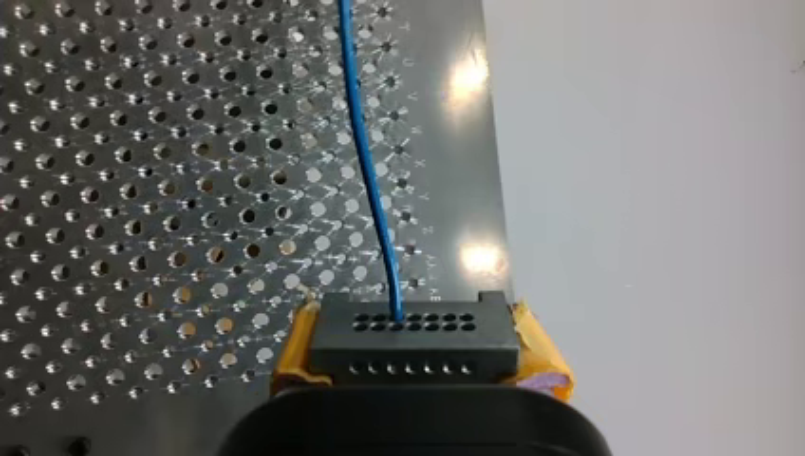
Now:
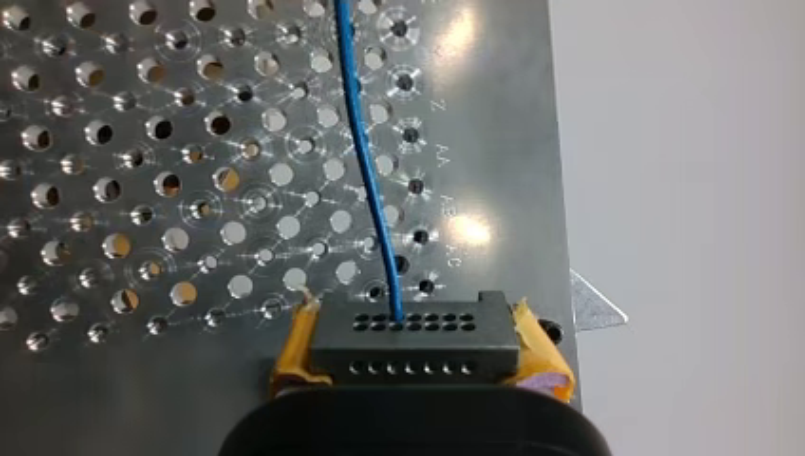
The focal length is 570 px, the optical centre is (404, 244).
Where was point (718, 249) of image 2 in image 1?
[630, 319]
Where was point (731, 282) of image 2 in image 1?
[641, 342]
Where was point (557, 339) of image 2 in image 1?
hidden
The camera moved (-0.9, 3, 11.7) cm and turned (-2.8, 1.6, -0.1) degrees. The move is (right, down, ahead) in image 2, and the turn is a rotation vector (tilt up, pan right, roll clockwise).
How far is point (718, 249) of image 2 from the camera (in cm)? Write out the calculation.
Match in image 1: (630, 319)
Lens distortion: small
Without the rotation = (630, 319) rotated by (2.8, -1.6, 0.1) degrees = (611, 291)
Shift in x = 611 - 718 = -107 px
Pixels from centre = 611 - 404 = 207 px
Depth = (focal length · move right - pixels from centre · move ahead) / shift = (570 · (-0.9) - 207 · 11.7) / (-107) = (-513 - 2421.9) / (-107) = -2934.9 / (-107) = 27.4 cm
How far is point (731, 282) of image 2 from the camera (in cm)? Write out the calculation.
Match in image 1: (641, 342)
Lens distortion: small
Without the rotation = (641, 342) rotated by (2.8, -1.6, 0.1) degrees = (621, 313)
Shift in x = 621 - 731 = -110 px
Pixels from centre = 621 - 404 = 217 px
Depth = (focal length · move right - pixels from centre · move ahead) / shift = (570 · (-0.9) - 217 · 11.7) / (-110) = (-513 - 2538.9) / (-110) = -3051.9 / (-110) = 27.7 cm
